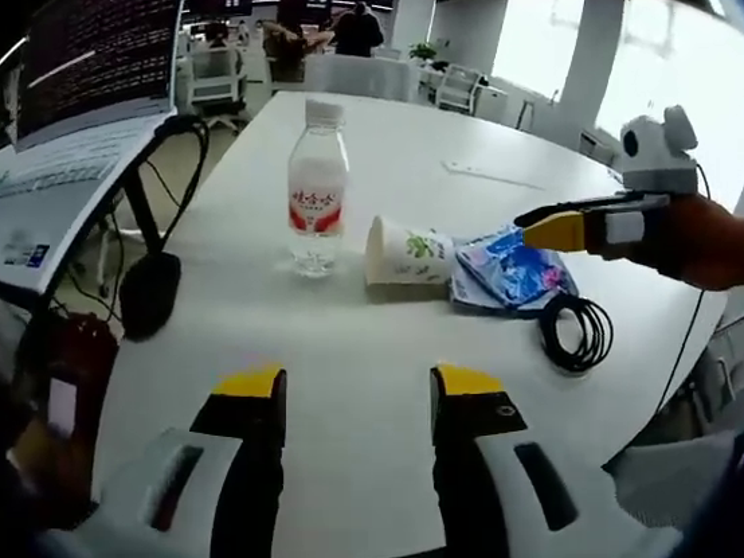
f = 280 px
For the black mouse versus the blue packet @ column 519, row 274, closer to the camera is the black mouse.
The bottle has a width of 4.6 cm.
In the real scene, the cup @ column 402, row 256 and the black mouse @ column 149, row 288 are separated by 25.2 cm, point to point.
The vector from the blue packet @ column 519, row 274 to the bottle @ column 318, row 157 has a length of 27.0 cm.
